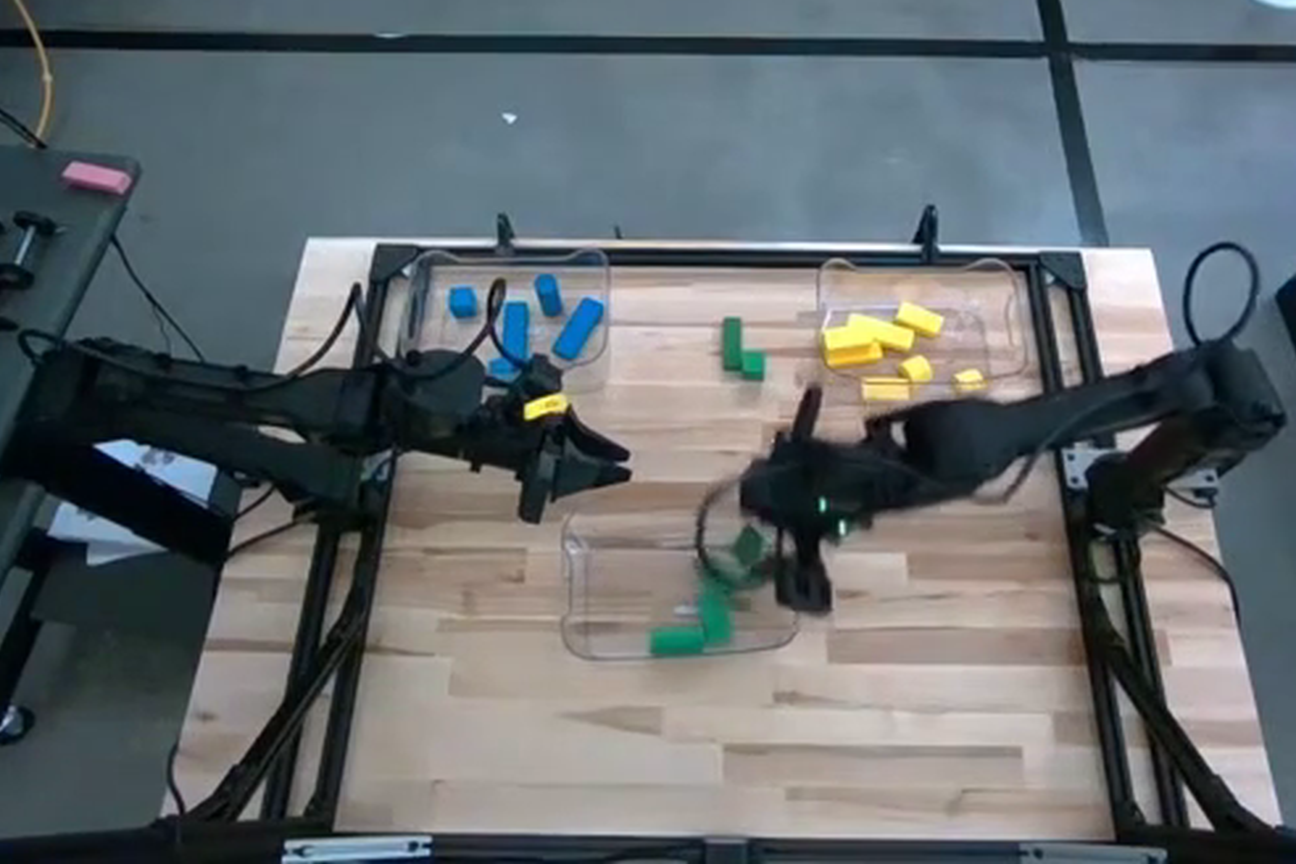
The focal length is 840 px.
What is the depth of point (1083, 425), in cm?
64.2
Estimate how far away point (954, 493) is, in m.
0.652
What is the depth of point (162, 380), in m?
0.699
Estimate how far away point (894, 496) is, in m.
0.654
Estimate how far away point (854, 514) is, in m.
0.720
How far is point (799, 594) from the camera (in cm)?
71.7
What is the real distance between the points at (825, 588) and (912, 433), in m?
0.167
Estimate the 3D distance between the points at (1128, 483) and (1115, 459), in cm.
3.0
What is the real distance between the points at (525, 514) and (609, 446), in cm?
13.1
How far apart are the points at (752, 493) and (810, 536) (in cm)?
7.8
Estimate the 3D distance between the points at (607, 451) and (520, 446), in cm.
9.5
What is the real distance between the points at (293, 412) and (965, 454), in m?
0.560
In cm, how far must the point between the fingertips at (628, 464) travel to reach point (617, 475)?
2.5
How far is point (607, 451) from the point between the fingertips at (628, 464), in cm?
2.7
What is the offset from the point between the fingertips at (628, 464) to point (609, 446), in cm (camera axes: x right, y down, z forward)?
-1.9, -1.8, 0.7
